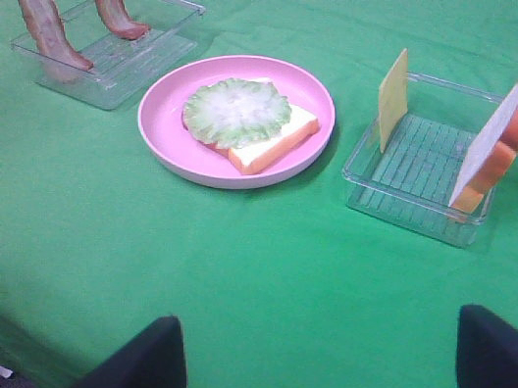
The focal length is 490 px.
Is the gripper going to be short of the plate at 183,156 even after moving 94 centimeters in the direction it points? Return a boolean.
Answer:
false
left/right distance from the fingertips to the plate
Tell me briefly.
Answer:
About 12.6 centimeters to the left, I think.
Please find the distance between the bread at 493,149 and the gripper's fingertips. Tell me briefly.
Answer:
Roughly 33.0 centimeters.
